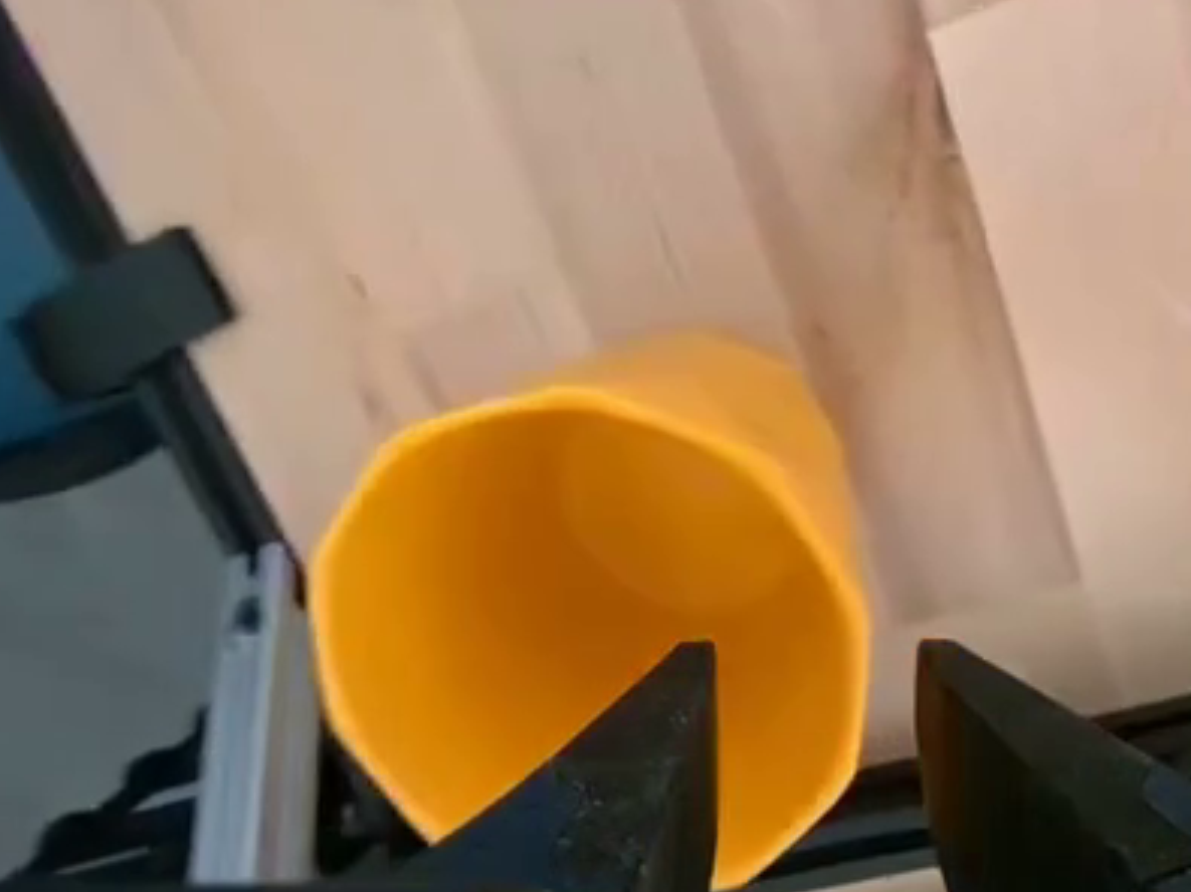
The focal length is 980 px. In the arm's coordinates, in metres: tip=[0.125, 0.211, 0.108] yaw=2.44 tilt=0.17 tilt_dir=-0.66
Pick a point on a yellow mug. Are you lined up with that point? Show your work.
Yellow mug: pixel (604, 516)
Where the gripper would land: (873, 400)
Gap right in the image ≈ -0.061 m
Gap up in the image ≈ -0.030 m
Image right, in the arm's axes = (cos(yaw), sin(yaw)) = (cos(2.44), sin(2.44)) = (-0.764, 0.645)
Image up, in the arm's axes = (-sin(yaw), cos(yaw)) = (-0.645, -0.764)
Move = gap right × image right + gap up × image up = -0.061 × (-0.764, 0.645) + (-0.030) × (-0.645, -0.764) = (0.066, -0.016) m
Target = tip + move = (0.125, 0.211) + (0.066, -0.016) = (0.191, 0.195) m
Length of the move = √(0.066² + (-0.016)²) = 0.068 m
Lined up (within 0.02 m)? 0.068 ≥ 0.02, so no
